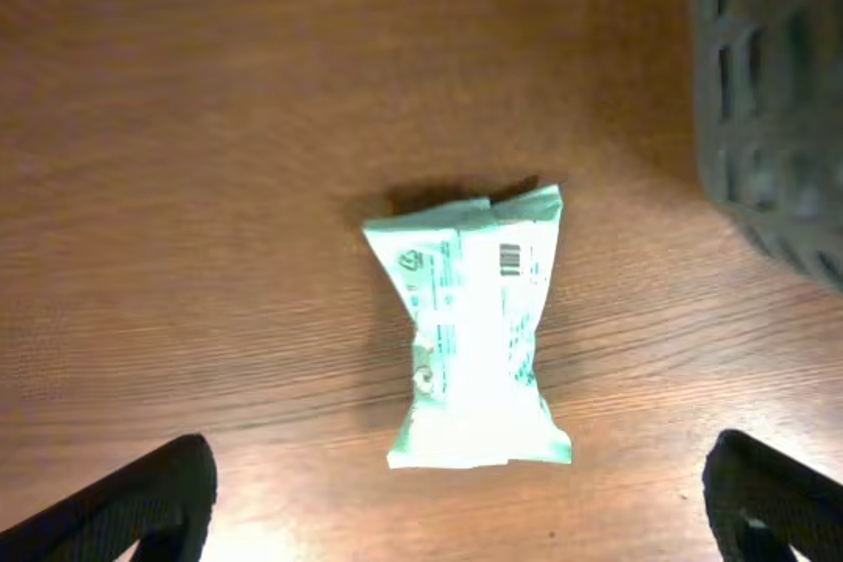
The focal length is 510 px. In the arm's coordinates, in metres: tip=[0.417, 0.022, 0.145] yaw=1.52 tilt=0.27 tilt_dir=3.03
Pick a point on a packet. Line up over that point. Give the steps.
Packet: at (465, 252)
Going straight down, the gripper lands at: (462, 310)
Gap right in the image ≈ 0.001 m
Gap up in the image ≈ 0.024 m
Image right, in the arm's axes = (cos(yaw), sin(yaw)) = (cos(1.52), sin(1.52)) = (0.051, 0.999)
Image up, in the arm's axes = (-sin(yaw), cos(yaw)) = (-0.999, 0.051)
Move = gap right * image right + gap up * image up = 0.001 * (0.051, 0.999) + 0.024 * (-0.999, 0.051) = (-0.024, 0.002) m
New position = tip + move = (0.417, 0.022) + (-0.024, 0.002) = (0.393, 0.024) m
Distance to move = sqrt((-0.024)^2 + 0.002^2) = 0.024 m
Lined up to begin with (within 0.02 m)? 0.024 >= 0.02, so no
